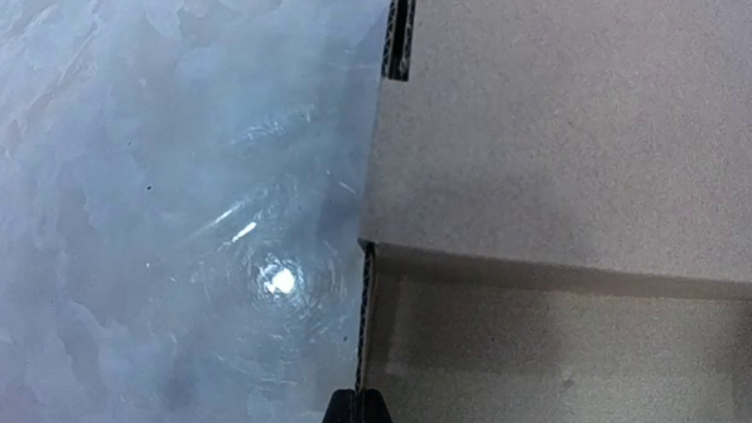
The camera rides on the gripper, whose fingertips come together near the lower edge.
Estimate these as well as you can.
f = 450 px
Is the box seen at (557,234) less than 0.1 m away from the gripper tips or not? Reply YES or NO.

YES.

